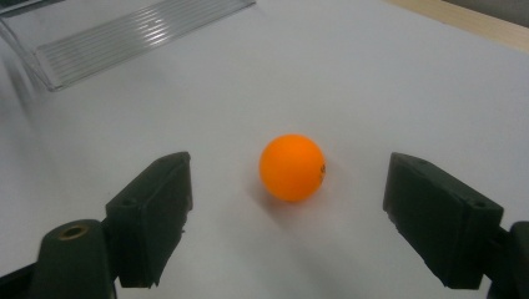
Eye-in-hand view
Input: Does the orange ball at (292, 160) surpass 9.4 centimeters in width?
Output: no
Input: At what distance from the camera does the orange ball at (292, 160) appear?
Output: approximately 0.153 meters
